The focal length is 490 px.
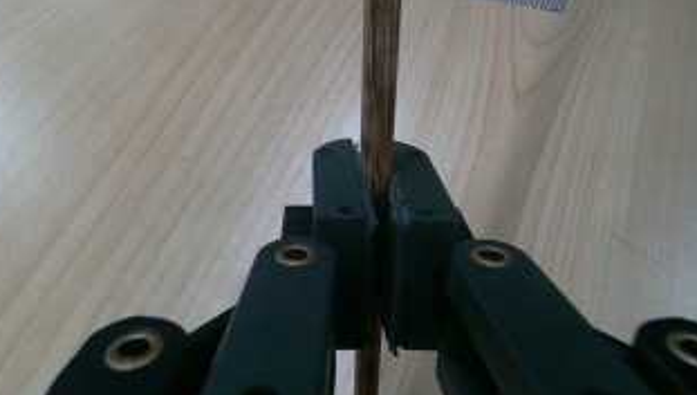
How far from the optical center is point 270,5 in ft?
0.693

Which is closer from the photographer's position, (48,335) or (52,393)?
(52,393)

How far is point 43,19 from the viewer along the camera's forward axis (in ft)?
0.728

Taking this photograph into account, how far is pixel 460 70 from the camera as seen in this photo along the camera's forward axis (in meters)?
0.183

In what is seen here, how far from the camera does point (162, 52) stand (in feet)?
0.664

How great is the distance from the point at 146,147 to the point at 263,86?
0.162ft

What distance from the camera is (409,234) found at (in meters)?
0.081

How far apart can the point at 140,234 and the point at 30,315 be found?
4.0 cm

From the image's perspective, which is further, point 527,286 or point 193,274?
point 193,274

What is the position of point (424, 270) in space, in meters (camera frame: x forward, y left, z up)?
(0.083, -0.013, -0.012)

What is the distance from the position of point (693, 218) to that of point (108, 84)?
0.214 meters

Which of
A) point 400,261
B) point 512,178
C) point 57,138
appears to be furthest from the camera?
point 57,138

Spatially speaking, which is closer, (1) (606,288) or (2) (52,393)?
(2) (52,393)

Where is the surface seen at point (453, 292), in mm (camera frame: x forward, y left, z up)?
(75, -16, -15)

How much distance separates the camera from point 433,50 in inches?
7.45

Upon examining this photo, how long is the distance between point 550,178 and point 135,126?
0.150m

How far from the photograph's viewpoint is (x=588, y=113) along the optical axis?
0.168m

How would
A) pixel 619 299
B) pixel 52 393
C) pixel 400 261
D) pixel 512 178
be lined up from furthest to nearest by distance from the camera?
pixel 512 178 > pixel 619 299 > pixel 400 261 > pixel 52 393

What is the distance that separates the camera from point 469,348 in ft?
0.251

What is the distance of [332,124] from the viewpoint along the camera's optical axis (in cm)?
17.6

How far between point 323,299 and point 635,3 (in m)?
0.193

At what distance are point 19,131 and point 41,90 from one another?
0.069ft

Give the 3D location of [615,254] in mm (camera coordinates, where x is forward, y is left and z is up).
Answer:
(143, -77, -17)
